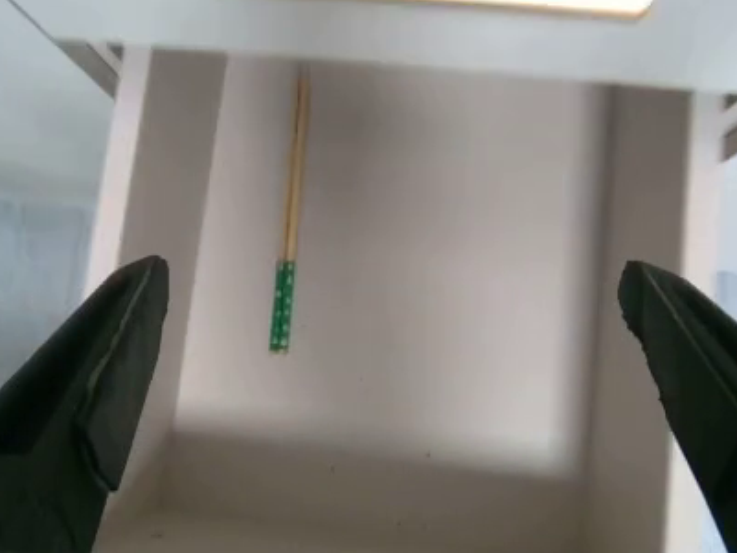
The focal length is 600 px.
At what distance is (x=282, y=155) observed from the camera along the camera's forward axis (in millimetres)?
493

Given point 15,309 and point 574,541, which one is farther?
point 15,309

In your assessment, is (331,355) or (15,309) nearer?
(331,355)

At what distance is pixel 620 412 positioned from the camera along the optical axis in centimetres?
40.2

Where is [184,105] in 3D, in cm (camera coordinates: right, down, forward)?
(-12.9, -11.9, 41.7)

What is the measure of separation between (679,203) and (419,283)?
195mm

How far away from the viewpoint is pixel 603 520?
16.06 inches

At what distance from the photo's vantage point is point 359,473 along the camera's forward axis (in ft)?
1.542

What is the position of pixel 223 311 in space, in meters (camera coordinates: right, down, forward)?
(-0.118, 0.028, 0.480)

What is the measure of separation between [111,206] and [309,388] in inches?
8.27

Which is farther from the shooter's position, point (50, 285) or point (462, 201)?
point (50, 285)

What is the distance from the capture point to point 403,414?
0.473 meters

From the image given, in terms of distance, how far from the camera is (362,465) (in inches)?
18.52

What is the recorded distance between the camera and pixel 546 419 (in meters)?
0.465

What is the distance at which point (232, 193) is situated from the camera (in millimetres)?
484

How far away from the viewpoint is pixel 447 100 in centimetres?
48.4

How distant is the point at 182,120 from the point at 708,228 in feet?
1.119

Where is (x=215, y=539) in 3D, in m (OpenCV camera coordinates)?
(-0.109, 0.187, 0.418)

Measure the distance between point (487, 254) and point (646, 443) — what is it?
0.595ft

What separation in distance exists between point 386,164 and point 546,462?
0.265 metres

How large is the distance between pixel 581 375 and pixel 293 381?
0.226 meters
